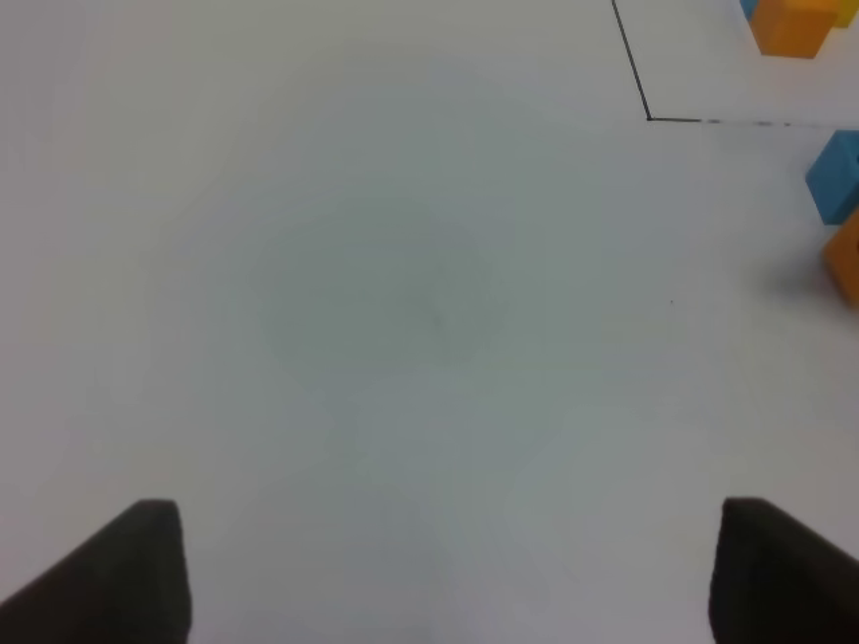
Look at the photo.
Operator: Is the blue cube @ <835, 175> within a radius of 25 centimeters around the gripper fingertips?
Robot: Nope
